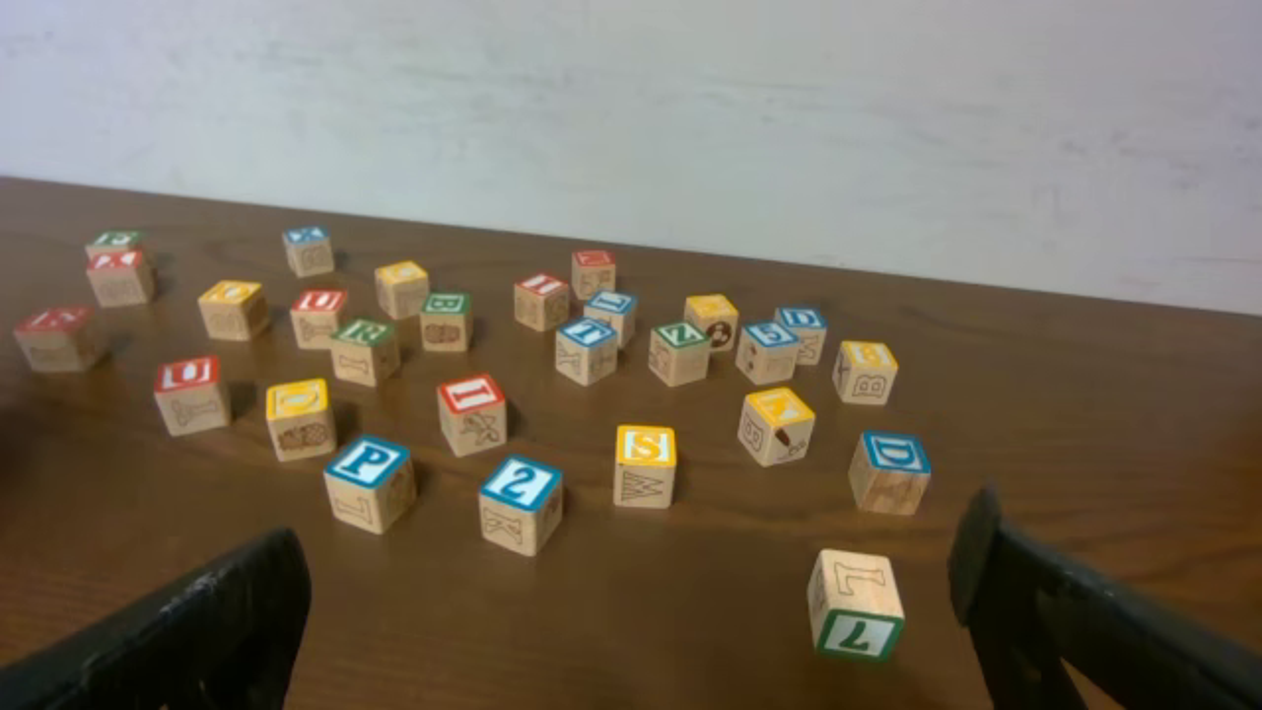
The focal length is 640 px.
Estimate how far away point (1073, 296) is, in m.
0.585
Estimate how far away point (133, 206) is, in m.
0.631
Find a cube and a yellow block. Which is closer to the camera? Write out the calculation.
Cube: pixel (852, 590), depth ≈ 25.9 cm
Yellow block: pixel (300, 397), depth ≈ 34.0 cm
Compare the depths: 25.9 < 34.0
Closer: cube
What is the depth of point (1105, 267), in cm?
57.5
